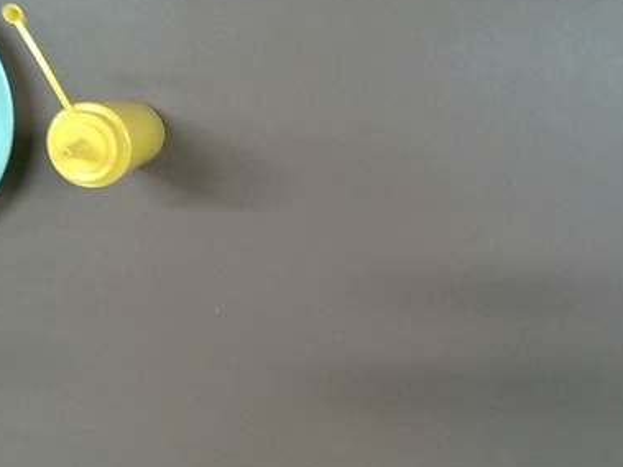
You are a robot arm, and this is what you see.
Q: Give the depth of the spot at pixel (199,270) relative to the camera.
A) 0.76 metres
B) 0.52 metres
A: B) 0.52 metres
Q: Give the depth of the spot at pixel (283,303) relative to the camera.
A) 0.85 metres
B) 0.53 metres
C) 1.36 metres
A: B) 0.53 metres
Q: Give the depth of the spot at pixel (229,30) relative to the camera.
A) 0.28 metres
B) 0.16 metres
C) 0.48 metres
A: C) 0.48 metres
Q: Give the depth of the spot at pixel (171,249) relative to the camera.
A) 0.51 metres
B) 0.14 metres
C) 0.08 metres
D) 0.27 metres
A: A) 0.51 metres
